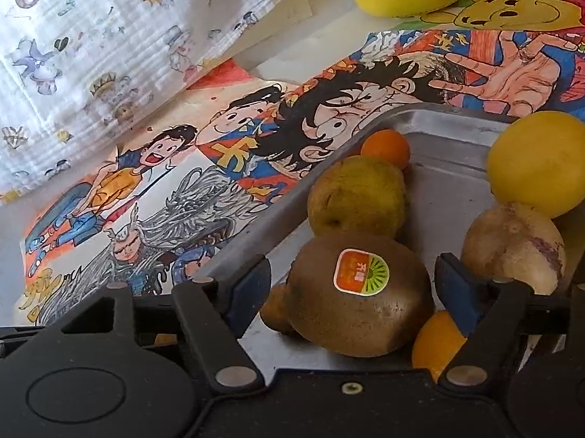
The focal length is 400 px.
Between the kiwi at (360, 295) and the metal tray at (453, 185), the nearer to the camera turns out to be the kiwi.
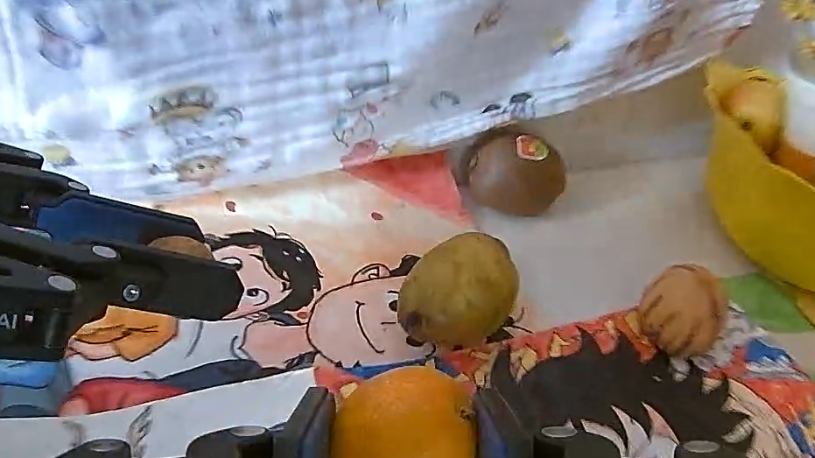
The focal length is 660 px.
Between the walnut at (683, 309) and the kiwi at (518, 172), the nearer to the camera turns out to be the walnut.
